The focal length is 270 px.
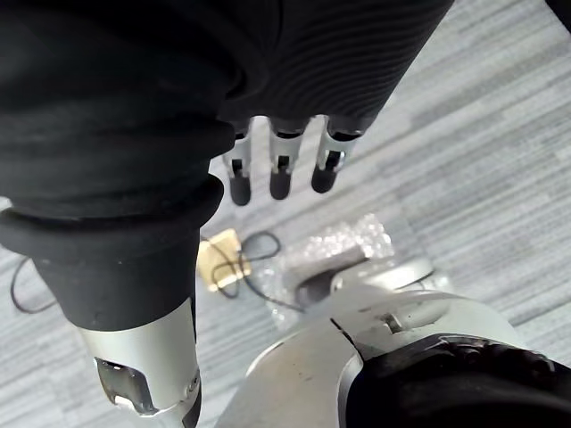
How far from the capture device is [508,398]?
106 millimetres

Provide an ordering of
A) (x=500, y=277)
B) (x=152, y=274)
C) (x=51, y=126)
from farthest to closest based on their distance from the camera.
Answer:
1. (x=500, y=277)
2. (x=152, y=274)
3. (x=51, y=126)

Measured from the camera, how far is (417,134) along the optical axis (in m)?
0.63

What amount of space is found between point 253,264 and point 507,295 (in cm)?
55.5

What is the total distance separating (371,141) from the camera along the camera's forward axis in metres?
0.64

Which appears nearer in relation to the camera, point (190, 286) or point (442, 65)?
point (190, 286)

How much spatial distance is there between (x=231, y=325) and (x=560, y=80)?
0.95 m

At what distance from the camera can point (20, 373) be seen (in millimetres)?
735

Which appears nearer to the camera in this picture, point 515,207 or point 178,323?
point 178,323

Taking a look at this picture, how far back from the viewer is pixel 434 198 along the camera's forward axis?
0.61 meters

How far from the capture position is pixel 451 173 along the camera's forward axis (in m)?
0.61

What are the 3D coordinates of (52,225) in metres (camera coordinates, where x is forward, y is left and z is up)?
(0.046, 0.038, 0.000)

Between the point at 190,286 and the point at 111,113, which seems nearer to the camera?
the point at 111,113

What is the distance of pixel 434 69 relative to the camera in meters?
0.64

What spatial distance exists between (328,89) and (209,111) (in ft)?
0.11

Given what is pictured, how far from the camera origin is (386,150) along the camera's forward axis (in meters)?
0.63

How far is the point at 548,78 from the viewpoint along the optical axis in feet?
1.96

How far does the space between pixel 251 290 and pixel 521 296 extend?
59.0 cm

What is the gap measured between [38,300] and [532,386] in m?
0.99

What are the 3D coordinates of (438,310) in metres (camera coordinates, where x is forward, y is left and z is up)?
(0.163, -0.097, -0.052)

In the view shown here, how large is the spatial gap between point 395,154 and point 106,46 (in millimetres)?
681

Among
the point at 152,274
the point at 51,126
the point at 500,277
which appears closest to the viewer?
the point at 51,126

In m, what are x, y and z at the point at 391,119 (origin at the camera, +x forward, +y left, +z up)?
(0.641, -0.269, 0.250)
